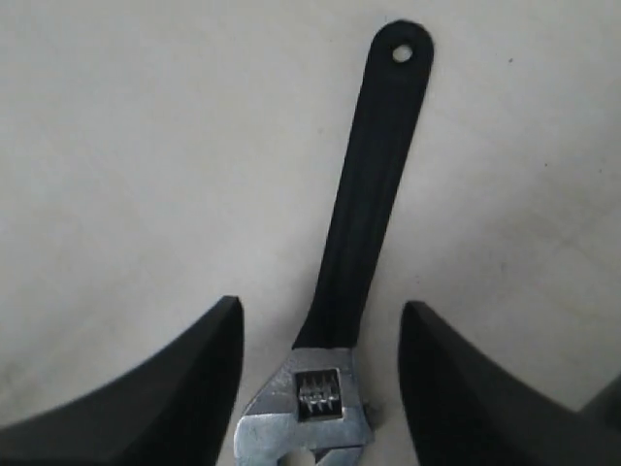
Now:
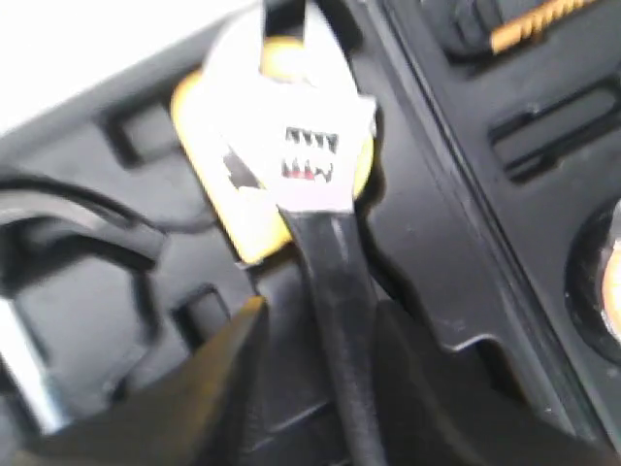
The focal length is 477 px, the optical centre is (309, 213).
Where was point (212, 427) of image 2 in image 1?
on the gripper
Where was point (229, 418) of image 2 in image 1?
on the gripper
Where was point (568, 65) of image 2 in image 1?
out of view
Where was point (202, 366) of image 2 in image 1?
on the gripper
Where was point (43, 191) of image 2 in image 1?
out of view
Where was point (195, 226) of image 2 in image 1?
out of view
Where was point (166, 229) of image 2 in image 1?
out of view
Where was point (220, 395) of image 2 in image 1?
on the gripper
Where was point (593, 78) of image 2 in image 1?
out of view
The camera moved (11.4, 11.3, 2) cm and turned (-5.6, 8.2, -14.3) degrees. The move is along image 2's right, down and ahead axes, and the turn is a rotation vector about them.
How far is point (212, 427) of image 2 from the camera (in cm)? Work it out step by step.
Same point in image 1: it moves with the camera, so can't triangulate
Estimated depth ≈ 6.2 cm
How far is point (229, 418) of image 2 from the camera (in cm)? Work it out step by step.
Same point in image 1: it moves with the camera, so can't triangulate
Estimated depth ≈ 7.3 cm
